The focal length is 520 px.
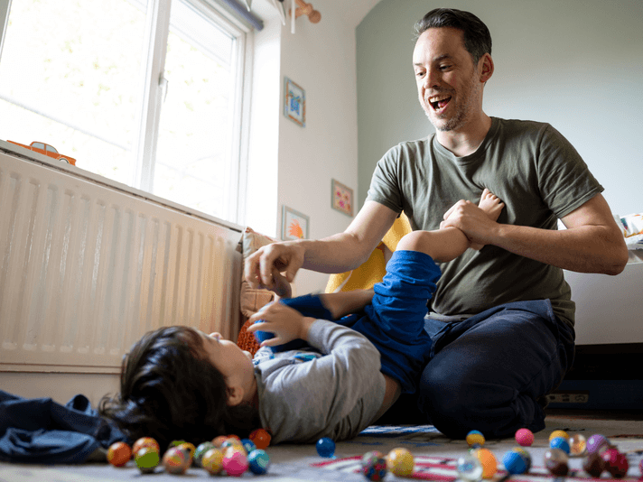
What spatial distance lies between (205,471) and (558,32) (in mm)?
3353

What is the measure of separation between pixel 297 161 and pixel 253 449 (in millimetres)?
2553

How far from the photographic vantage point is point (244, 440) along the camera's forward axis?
31.4 inches

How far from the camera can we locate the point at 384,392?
3.18ft

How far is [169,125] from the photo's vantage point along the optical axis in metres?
2.69

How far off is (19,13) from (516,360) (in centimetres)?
217

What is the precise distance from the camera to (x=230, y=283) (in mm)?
2390

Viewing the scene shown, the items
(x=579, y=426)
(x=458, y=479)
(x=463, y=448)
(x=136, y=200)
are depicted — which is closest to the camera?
(x=458, y=479)

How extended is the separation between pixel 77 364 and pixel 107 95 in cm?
127

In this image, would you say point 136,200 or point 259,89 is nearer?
point 136,200

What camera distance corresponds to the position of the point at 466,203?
1.22m

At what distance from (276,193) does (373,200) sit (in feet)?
4.84

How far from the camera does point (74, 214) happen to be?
1.74 meters

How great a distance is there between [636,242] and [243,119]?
2.16 m

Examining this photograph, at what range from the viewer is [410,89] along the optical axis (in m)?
3.64

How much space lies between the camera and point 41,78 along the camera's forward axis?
2100 mm

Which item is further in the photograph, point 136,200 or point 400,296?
point 136,200

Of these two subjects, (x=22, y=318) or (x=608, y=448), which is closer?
(x=608, y=448)

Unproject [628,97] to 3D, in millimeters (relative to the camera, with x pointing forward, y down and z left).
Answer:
(2924, -801, -1705)

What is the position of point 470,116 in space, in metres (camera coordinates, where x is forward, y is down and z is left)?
(1.41, -0.33, -0.40)

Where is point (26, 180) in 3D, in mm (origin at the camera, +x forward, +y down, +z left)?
(1613, -189, 912)

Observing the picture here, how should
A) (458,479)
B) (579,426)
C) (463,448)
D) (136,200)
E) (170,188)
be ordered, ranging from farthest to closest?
(170,188), (136,200), (579,426), (463,448), (458,479)

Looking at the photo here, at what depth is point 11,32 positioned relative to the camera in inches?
78.6
